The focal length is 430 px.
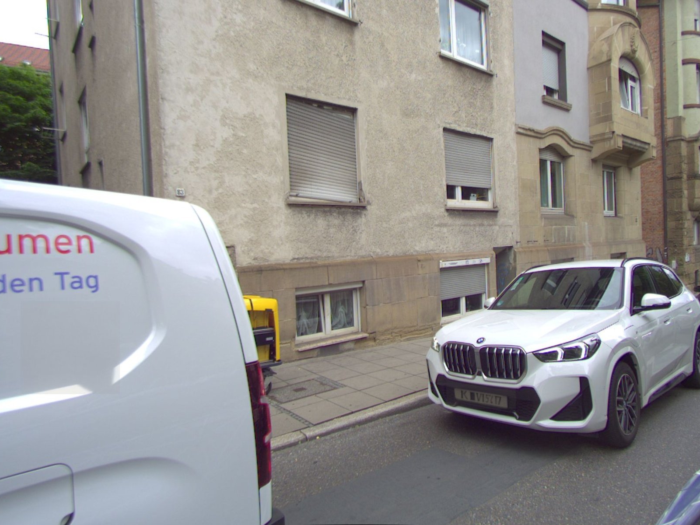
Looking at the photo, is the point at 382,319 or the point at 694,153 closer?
the point at 382,319

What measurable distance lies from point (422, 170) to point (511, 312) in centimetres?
496

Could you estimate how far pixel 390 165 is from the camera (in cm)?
822

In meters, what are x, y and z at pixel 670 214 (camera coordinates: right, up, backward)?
(15.05, 2.15, -19.81)

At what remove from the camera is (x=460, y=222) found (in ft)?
31.3

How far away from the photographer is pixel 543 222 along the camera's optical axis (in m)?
11.7

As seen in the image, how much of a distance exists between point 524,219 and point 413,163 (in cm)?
424

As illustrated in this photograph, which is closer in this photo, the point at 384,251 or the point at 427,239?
the point at 384,251

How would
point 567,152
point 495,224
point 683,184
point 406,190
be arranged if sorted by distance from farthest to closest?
point 683,184 > point 567,152 > point 495,224 > point 406,190

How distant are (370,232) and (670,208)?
1896 cm

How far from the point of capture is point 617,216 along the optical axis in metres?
14.8

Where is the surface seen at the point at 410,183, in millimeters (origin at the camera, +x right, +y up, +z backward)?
(1239, 1515, -8604)

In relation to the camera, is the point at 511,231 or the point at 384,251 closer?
the point at 384,251

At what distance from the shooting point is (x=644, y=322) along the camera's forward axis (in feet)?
13.4

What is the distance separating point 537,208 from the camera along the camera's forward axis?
11574 mm

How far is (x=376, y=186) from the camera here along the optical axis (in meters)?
8.04

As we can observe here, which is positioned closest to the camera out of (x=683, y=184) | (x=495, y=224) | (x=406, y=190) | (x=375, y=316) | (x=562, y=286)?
(x=562, y=286)

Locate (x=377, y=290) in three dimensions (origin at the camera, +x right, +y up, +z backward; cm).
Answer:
(54, -49, -793)

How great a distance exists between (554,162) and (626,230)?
12.9 ft

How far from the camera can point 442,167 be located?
9.16 meters

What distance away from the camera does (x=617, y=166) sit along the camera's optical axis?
15.4 metres

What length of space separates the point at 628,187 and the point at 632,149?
1299mm

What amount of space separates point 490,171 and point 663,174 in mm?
15011
